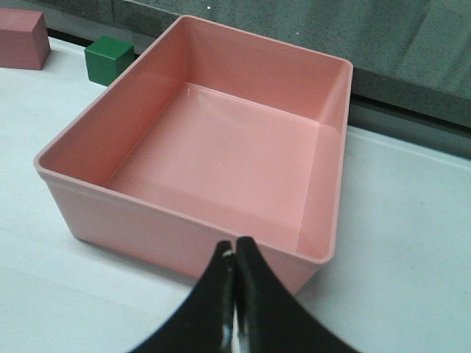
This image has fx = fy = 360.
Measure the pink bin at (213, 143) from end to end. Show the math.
Real span ~ 23.8 cm
Edge pixels: (80, 114), (339, 188)
Apparent span = sqrt((339 - 80)**2 + (188 - 114)**2) = 269 px
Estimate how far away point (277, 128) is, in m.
0.516
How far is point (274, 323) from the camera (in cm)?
6.9
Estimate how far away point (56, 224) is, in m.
0.357
